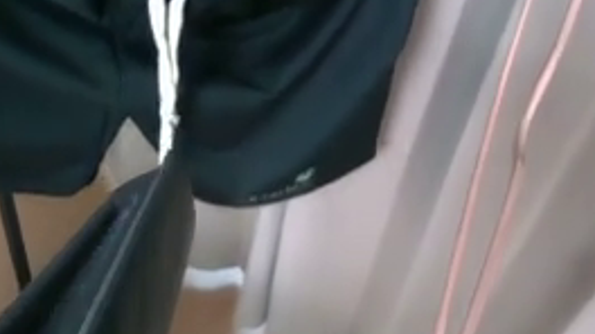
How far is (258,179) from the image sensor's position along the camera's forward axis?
788mm

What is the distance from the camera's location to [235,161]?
2.535 feet

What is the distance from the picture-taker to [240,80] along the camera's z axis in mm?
709

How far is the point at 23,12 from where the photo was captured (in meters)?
0.662

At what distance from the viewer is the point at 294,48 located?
706mm

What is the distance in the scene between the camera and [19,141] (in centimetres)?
74.3

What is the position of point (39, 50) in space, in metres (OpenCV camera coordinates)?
(-0.224, -0.101, 0.692)

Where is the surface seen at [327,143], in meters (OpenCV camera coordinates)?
(0.035, -0.024, 0.782)

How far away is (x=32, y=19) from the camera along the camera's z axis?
0.667 metres

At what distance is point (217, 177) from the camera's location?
0.783 m

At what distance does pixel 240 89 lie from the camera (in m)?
0.710
